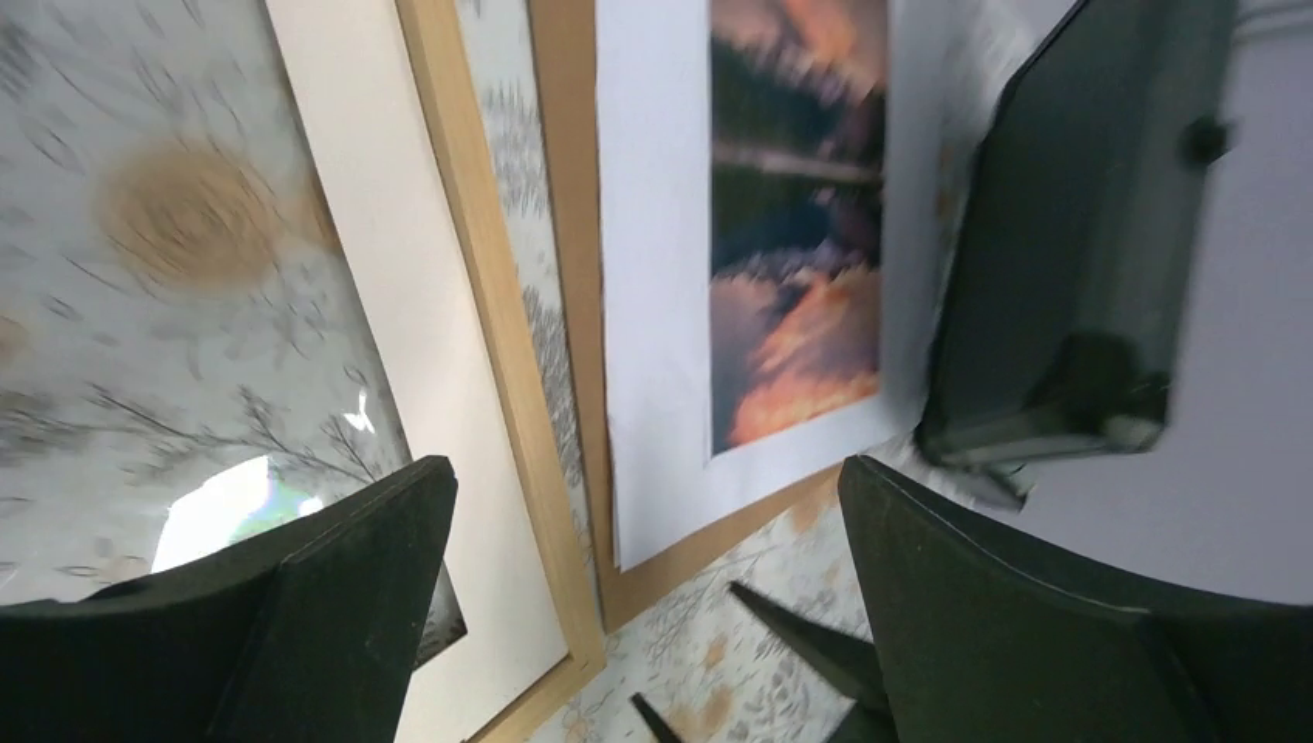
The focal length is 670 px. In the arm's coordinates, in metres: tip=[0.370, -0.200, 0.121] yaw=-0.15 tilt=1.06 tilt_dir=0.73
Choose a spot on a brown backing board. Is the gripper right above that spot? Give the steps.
Brown backing board: at (567, 130)
Going straight down, the gripper lands at: (413, 407)
Gap right in the picture ≈ 0.072 m
Gap up in the picture ≈ 0.101 m
Picture right, in the arm's axes = (cos(yaw), sin(yaw)) = (cos(-0.15), sin(-0.15)) = (0.989, -0.149)
Picture up, in the arm's axes = (-sin(yaw), cos(yaw)) = (0.149, 0.989)
Move = gap right × picture right + gap up × picture up = 0.072 × (0.989, -0.149) + 0.101 × (0.149, 0.989) = (0.086, 0.089) m
New position = tip + move = (0.370, -0.200) + (0.086, 0.089) = (0.456, -0.111) m
Length of the move = √(0.086² + 0.089²) = 0.124 m
Lined up (within 0.02 m)? 0.124 ≥ 0.02, so no
